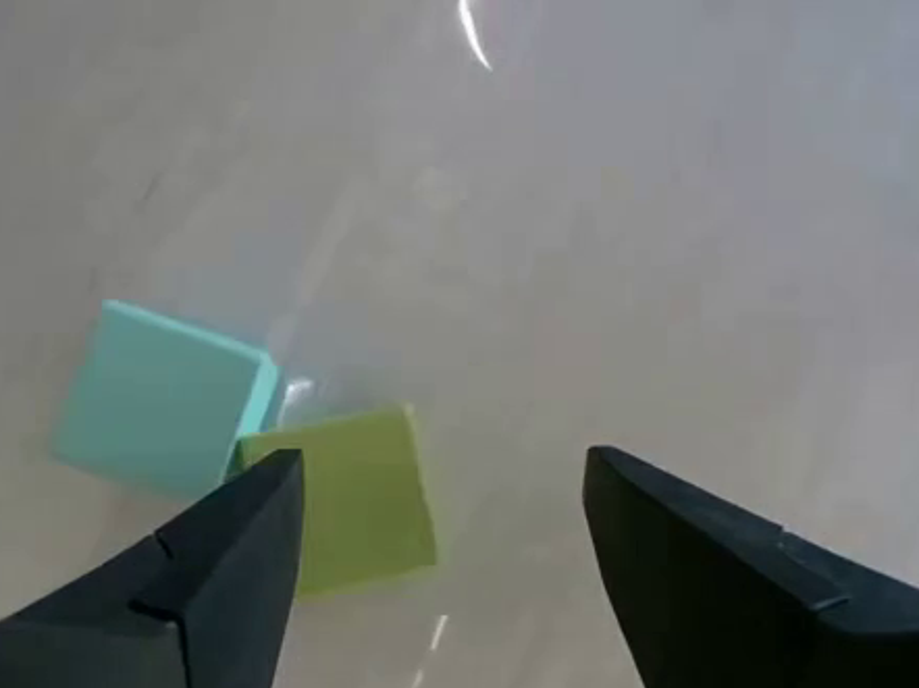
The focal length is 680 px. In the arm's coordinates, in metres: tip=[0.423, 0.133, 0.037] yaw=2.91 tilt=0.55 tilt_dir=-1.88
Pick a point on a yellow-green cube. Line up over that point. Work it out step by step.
Yellow-green cube: pixel (352, 499)
Spot straight below the gripper: (439, 486)
Gap right in the image ≈ -0.018 m
Gap up in the image ≈ -0.003 m
Image right, in the arm's axes = (cos(yaw), sin(yaw)) = (cos(2.91), sin(2.91)) = (-0.973, 0.230)
Image up, in the arm's axes = (-sin(yaw), cos(yaw)) = (-0.230, -0.973)
Move = gap right · image right + gap up · image up = -0.018 · (-0.973, 0.230) + (-0.003) · (-0.230, -0.973) = (0.018, -0.001) m
Goal = tip + move = (0.423, 0.133) + (0.018, -0.001) = (0.441, 0.132) m
Length of the move = √(0.018² + (-0.001)²) = 0.018 m
Already lined up (within 0.02 m)? 0.018 < 0.02, so yes
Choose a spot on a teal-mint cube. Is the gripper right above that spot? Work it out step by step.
Teal-mint cube: pixel (163, 400)
Spot straight below the gripper: (439, 486)
Gap right in the image ≈ -0.052 m
Gap up in the image ≈ 0.015 m
Image right, in the arm's axes = (cos(yaw), sin(yaw)) = (cos(2.91), sin(2.91)) = (-0.973, 0.230)
Image up, in the arm's axes = (-sin(yaw), cos(yaw)) = (-0.230, -0.973)
Move = gap right · image right + gap up · image up = -0.052 · (-0.973, 0.230) + 0.015 · (-0.230, -0.973) = (0.047, -0.027) m
Goal = tip + move = (0.423, 0.133) + (0.047, -0.027) = (0.470, 0.106) m
Length of the move = √(0.047² + (-0.027)²) = 0.054 m
Lined up (within 0.02 m)? 0.054 ≥ 0.02, so no
